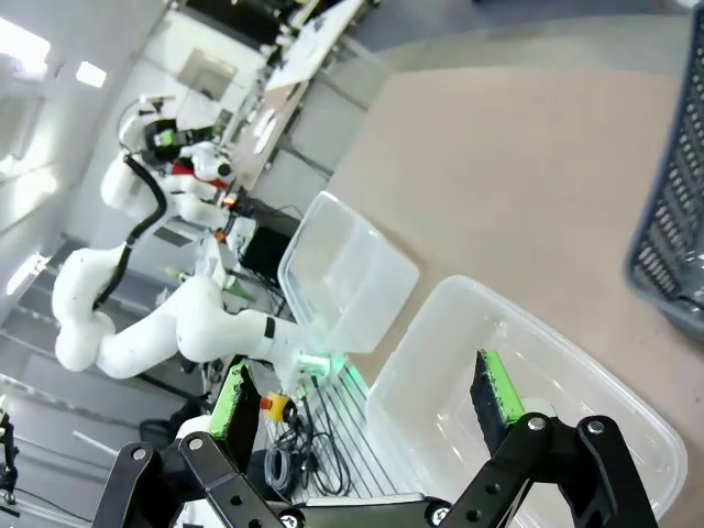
(1) Say the depth of the point at 53,210. Measure in meters. Just the number.
Solution: 4.17
(2) Say the depth of the point at 513,197. Measure in meters. Just the number.
Solution: 0.52
(3) Say the depth of the point at 198,99. Measure in meters. Just the number.
Solution: 5.38
(4) Say the depth of the point at 175,59. Measure in meters. Just the number.
Solution: 5.02
(5) Say the depth of the point at 41,182. Measure in meters. Just the number.
Solution: 3.34
(6) Say the depth of the point at 453,332. Measure in meters. Just the number.
Solution: 0.47
